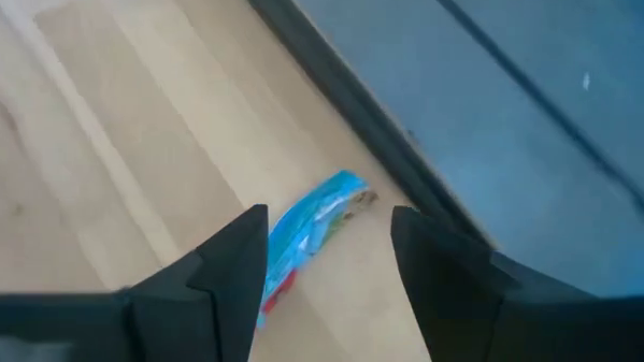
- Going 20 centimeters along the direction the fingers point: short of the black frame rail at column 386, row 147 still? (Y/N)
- N
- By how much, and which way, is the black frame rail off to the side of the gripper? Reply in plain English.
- Just about 5.0 centimeters to the right.
